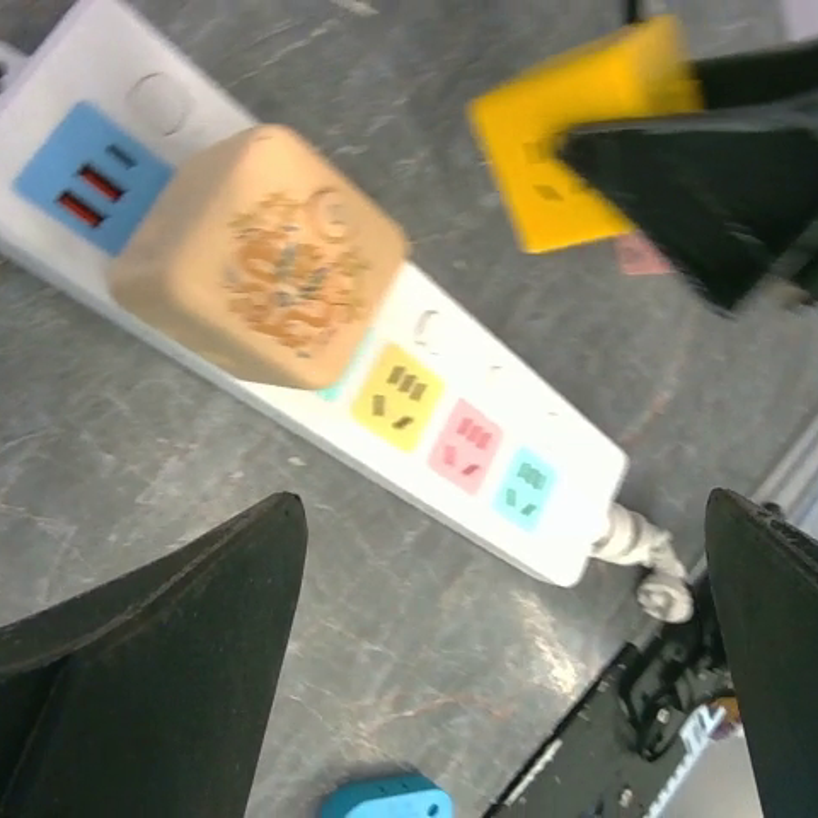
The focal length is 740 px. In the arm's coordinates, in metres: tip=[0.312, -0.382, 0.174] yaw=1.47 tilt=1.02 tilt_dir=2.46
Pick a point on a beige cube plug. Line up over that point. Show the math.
Beige cube plug: pixel (256, 268)
Going straight down, the gripper lands at: (208, 435)
Gap right in the picture ≈ -0.017 m, ignoring height (the point only appears right of the landing spot because of the viewpoint)
Gap up in the picture ≈ 0.052 m
Picture right, in the arm's axes = (cos(yaw), sin(yaw)) = (cos(1.47), sin(1.47)) = (0.101, 0.995)
Picture up, in the arm's axes = (-sin(yaw), cos(yaw)) = (-0.995, 0.101)
Move = gap right × picture right + gap up × picture up = -0.017 × (0.101, 0.995) + 0.052 × (-0.995, 0.101) = (-0.053, -0.012) m
Goal = tip + move = (0.312, -0.382) + (-0.053, -0.012) = (0.259, -0.394) m
Distance to move = √((-0.053)² + (-0.012)²) = 0.054 m
Already lined up (within 0.02 m)? 0.054 ≥ 0.02, so no
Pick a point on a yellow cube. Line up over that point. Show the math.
Yellow cube: pixel (622, 77)
Going straight down, the gripper lands at: (208, 435)
Gap right in the picture ≈ 0.087 m
Gap up in the picture ≈ 0.113 m
Picture right, in the arm's axes = (cos(yaw), sin(yaw)) = (cos(1.47), sin(1.47)) = (0.101, 0.995)
Picture up, in the arm's axes = (-sin(yaw), cos(yaw)) = (-0.995, 0.101)
Move = gap right × picture right + gap up × picture up = 0.087 × (0.101, 0.995) + 0.113 × (-0.995, 0.101) = (-0.104, 0.098) m
Goal = tip + move = (0.312, -0.382) + (-0.104, 0.098) = (0.208, -0.284) m
Distance to move = √((-0.104)² + 0.098²) = 0.143 m
Already lined up (within 0.02 m)? 0.143 ≥ 0.02, so no
